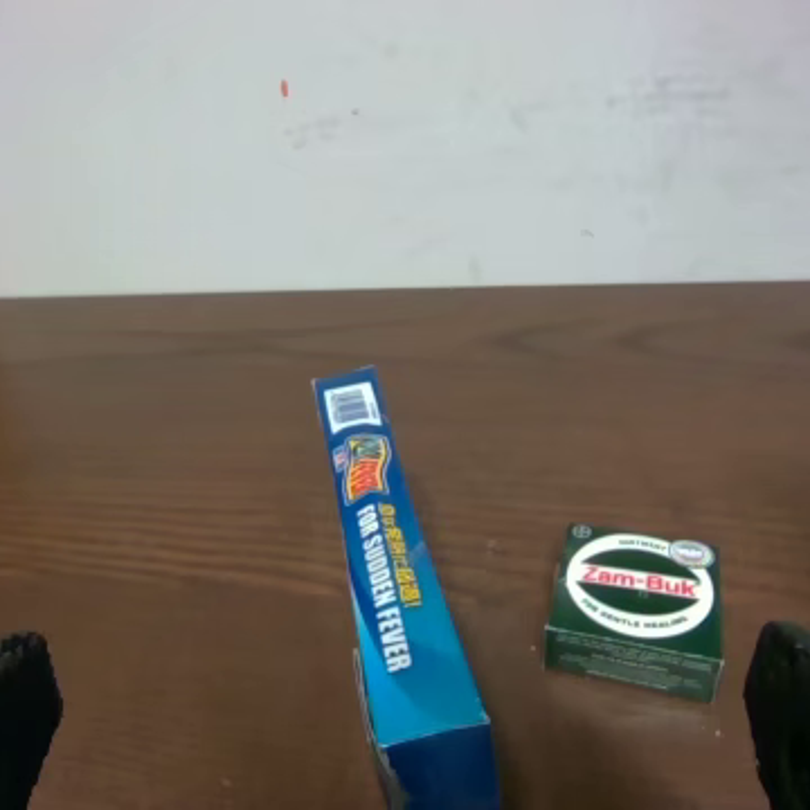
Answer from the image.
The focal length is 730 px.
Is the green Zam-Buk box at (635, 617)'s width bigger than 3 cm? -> Yep.
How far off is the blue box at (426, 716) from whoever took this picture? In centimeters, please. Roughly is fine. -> 16
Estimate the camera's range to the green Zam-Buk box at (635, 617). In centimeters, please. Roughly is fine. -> 27
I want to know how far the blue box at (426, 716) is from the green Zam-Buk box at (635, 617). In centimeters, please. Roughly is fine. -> 14
